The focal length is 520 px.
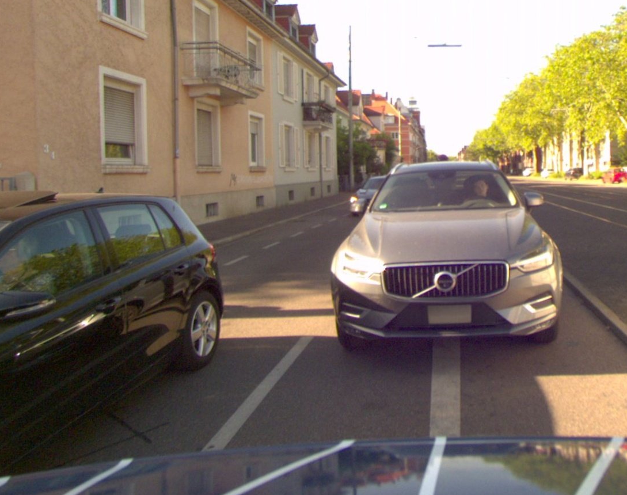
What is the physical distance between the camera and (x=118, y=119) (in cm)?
1316

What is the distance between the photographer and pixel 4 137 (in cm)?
1068

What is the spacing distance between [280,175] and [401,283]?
20258 mm

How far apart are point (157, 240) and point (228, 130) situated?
1450 centimetres

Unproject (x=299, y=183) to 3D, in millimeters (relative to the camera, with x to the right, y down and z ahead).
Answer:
(-453, -3157, 26527)

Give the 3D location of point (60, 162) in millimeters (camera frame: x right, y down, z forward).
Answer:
(-4560, -1689, 11246)

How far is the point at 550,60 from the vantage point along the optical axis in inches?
2103

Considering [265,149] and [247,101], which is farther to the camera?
[265,149]

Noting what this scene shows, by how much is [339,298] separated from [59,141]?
8818 millimetres

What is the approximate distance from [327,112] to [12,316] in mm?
27597

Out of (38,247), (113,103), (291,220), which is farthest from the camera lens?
(291,220)

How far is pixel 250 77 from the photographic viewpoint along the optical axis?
17316mm

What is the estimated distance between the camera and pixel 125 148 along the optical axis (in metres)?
13.5

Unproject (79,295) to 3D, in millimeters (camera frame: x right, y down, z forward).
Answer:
(-1348, 262, 3725)

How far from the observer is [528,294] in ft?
12.2

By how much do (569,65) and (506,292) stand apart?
48.6 m

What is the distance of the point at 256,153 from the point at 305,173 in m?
6.16

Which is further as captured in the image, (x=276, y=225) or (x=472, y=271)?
(x=276, y=225)

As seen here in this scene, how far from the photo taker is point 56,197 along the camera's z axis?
36.7 ft

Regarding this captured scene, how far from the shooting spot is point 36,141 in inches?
420

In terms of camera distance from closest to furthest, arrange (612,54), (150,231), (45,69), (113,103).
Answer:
(150,231) < (45,69) < (113,103) < (612,54)

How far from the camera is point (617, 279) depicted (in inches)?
257

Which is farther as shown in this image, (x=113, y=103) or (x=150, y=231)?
(x=113, y=103)
